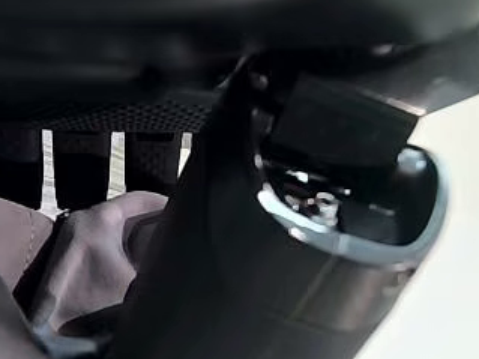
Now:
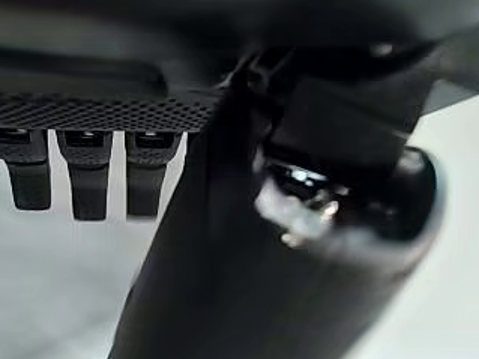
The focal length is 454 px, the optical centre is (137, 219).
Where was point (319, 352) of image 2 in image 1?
on the gripper
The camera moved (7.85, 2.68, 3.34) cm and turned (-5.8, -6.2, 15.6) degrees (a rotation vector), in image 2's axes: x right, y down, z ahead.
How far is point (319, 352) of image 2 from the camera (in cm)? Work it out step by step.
Same point in image 1: it moves with the camera, so can't triangulate
Estimated depth ≈ 7.1 cm
